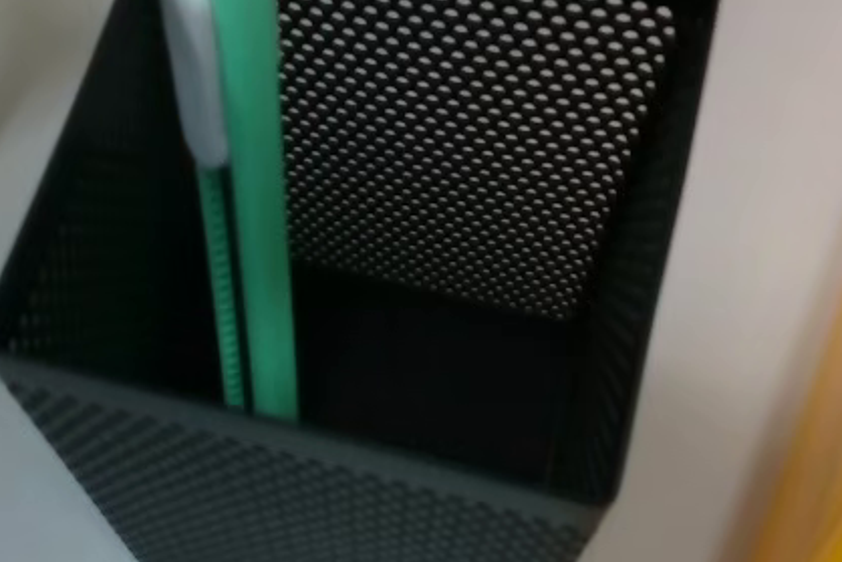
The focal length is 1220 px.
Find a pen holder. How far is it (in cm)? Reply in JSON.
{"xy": [303, 506], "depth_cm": 15.7}
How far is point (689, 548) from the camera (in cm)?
23.4
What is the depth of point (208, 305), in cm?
21.3
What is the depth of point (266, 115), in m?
0.165
